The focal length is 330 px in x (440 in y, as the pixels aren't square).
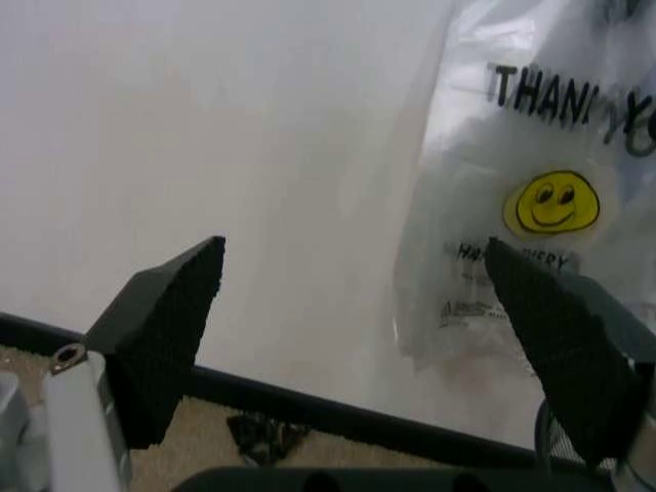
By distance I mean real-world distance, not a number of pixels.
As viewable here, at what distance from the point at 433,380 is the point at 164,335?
50.1cm

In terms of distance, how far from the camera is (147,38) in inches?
15.59

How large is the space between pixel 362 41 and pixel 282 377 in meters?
0.386

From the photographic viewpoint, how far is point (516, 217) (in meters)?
0.379

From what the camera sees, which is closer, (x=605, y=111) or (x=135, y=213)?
(x=605, y=111)

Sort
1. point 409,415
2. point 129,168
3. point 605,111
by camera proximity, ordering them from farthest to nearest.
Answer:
point 409,415, point 129,168, point 605,111

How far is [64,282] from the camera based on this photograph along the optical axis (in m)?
0.514

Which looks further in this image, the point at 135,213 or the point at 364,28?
the point at 135,213

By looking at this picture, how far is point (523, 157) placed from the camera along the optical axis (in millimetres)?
350

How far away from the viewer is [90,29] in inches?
15.63

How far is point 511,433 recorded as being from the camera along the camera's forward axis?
0.541m

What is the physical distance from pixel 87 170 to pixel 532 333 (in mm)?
536

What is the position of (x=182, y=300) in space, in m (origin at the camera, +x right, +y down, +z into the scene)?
(-0.040, 0.011, 0.093)

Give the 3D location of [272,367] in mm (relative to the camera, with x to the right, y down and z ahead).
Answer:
(-88, 142, 534)

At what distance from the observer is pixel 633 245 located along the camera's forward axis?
35.8 centimetres

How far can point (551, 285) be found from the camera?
92 mm

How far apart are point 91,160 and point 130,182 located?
0.182 feet

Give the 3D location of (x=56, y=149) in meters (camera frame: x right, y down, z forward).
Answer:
(-0.367, -0.102, 0.447)

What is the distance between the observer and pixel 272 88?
1.321 ft

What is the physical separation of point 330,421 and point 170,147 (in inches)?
15.60

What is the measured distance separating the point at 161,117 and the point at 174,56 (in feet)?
0.197

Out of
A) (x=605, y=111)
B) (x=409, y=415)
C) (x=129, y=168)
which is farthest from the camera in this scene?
(x=409, y=415)

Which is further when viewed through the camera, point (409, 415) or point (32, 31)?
point (409, 415)
